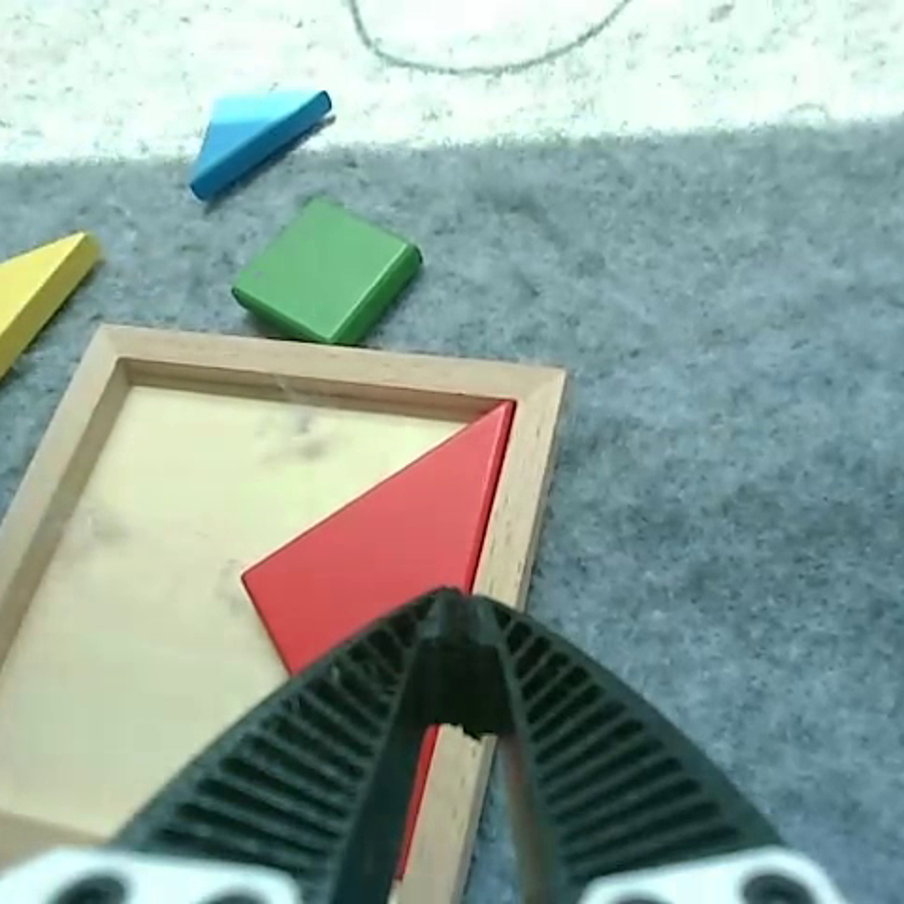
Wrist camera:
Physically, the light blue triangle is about 4 centimetres in length.
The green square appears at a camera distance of 21 centimetres.
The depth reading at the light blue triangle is 24 centimetres.
